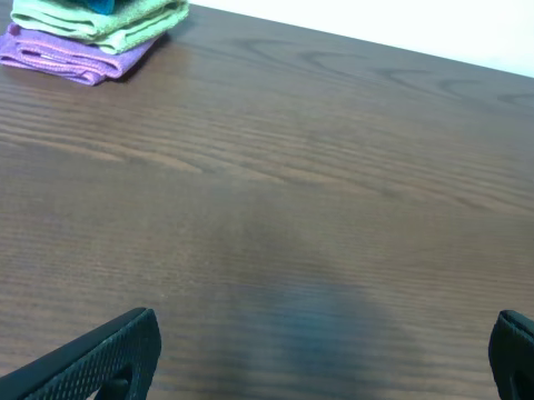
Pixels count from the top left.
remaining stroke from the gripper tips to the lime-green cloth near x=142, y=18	0.362 m
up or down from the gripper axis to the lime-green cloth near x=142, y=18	up
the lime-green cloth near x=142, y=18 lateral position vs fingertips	left 0.194 m
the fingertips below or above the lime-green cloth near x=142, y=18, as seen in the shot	below
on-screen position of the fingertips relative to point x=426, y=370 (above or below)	above
